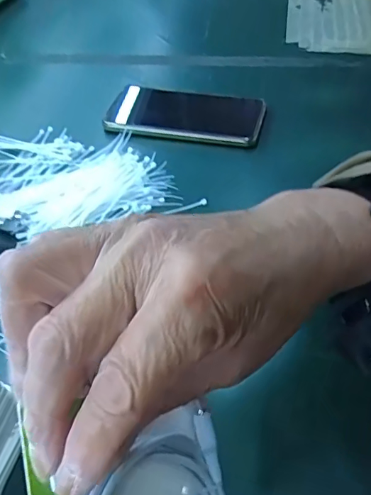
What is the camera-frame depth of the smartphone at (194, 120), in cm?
50.5
